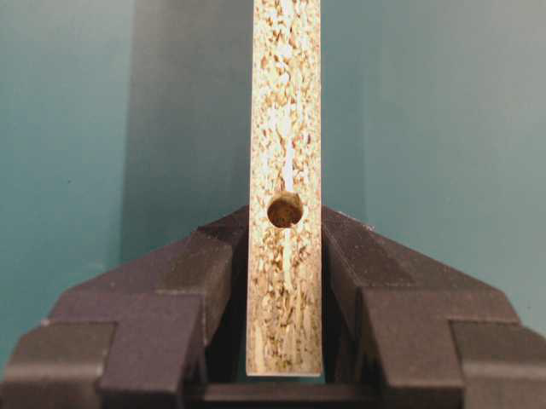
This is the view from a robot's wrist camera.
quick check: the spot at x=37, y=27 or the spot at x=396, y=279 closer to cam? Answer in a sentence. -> That's the spot at x=396, y=279.
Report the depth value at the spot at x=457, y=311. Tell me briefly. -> Close to 0.083 m.
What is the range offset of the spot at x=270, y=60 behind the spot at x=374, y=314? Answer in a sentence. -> I'd say 0.063 m.
